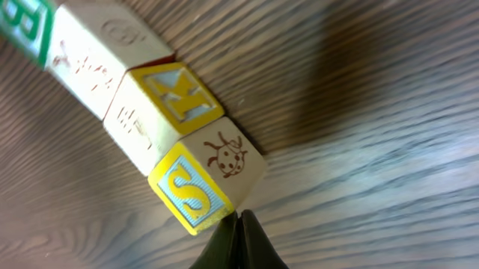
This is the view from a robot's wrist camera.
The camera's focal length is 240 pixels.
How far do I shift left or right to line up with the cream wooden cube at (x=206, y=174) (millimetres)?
left by 11
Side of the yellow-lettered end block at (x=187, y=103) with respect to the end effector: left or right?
left
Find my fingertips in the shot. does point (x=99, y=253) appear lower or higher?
lower
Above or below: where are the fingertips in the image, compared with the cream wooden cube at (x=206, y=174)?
below
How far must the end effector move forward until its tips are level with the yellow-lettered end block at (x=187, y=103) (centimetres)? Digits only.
2.2
